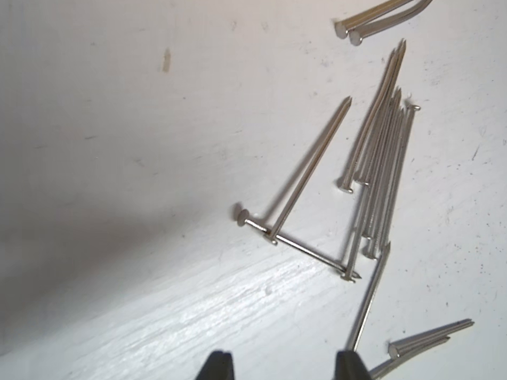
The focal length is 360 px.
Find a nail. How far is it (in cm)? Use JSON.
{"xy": [343, 111], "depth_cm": 16.9}
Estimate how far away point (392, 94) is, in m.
0.18
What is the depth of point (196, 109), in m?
0.14
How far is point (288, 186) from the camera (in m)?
0.16
